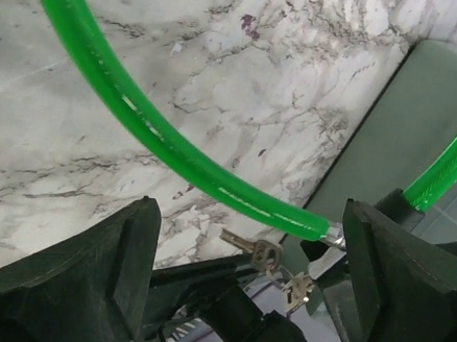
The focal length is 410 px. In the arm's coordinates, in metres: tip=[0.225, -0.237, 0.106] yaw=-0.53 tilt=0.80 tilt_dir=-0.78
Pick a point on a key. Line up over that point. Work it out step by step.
Key: pixel (266, 255)
Going straight down, the gripper lands at: (251, 209)
Offset right in the picture ≈ 0.005 m
Offset up in the picture ≈ -0.070 m
Picture right, in the arm's axes = (cos(yaw), sin(yaw)) = (cos(-0.53), sin(-0.53)) = (0.863, -0.506)
Picture up, in the arm's axes = (-sin(yaw), cos(yaw)) = (0.506, 0.863)
Move = offset right * picture right + offset up * picture up = 0.005 * (0.863, -0.506) + (-0.070) * (0.506, 0.863) = (-0.031, -0.063) m
Target = tip + move = (0.225, -0.237) + (-0.031, -0.063) = (0.194, -0.300) m
Distance to move = sqrt((-0.031)^2 + (-0.063)^2) = 0.070 m
Lined up already (within 0.02 m)? 0.070 >= 0.02, so no
